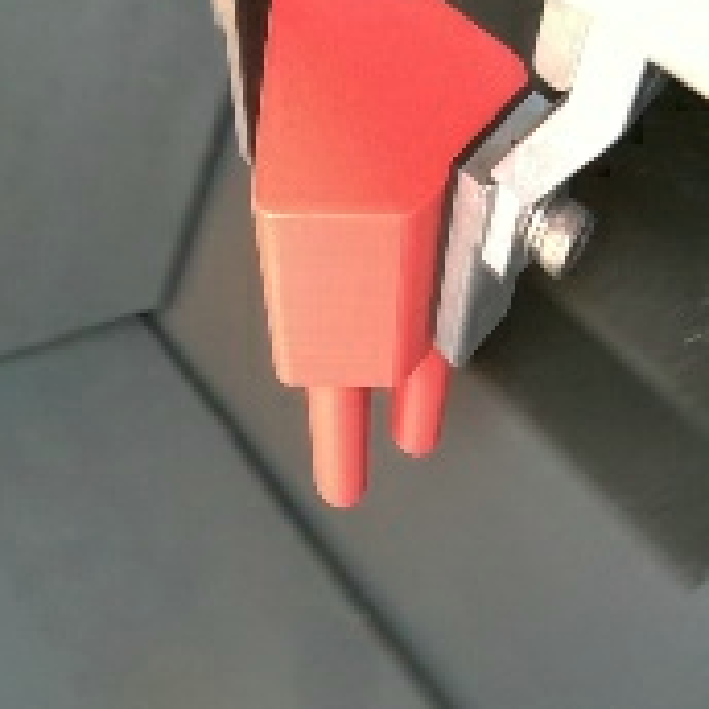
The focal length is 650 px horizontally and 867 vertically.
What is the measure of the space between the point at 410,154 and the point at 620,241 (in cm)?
16.5

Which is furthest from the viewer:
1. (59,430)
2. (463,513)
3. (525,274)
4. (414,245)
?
(59,430)

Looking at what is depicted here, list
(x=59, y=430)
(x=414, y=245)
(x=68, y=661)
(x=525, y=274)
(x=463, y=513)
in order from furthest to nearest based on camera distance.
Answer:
1. (x=59, y=430)
2. (x=68, y=661)
3. (x=463, y=513)
4. (x=525, y=274)
5. (x=414, y=245)

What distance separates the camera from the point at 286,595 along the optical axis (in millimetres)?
326

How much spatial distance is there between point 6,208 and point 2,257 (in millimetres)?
24

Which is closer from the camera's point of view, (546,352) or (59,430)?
(546,352)

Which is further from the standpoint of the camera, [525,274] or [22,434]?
[22,434]

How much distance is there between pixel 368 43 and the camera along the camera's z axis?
12.0 cm

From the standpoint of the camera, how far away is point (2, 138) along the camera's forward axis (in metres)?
0.341

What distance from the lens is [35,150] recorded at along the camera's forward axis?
345 millimetres

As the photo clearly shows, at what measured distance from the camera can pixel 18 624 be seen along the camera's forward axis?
1.073ft

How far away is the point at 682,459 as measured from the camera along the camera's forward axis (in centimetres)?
23.0

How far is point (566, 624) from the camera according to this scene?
0.900 feet

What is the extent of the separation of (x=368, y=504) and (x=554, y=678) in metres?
0.102

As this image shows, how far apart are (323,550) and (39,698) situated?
0.151 metres

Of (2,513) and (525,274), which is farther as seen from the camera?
(2,513)

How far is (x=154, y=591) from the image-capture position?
330mm

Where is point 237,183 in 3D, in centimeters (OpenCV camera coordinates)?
(-6.5, -7.1, 35.5)

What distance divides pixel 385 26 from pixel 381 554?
0.768 ft

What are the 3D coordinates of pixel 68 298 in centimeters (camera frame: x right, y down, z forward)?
(-17.2, -2.5, 38.0)

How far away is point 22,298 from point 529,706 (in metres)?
0.323

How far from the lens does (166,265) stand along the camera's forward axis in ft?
1.244

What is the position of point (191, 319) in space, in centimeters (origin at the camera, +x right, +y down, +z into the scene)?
(-9.8, -1.6, 38.3)
